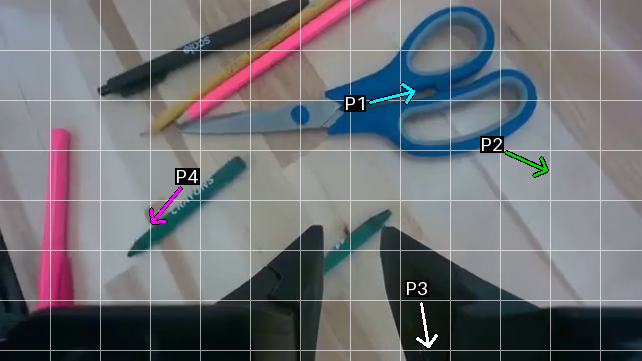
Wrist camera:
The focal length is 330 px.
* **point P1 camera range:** 7 inches
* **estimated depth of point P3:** 3 inches
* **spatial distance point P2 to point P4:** 9 inches
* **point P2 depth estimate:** 6 inches
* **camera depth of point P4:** 8 inches
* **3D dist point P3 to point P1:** 5 inches
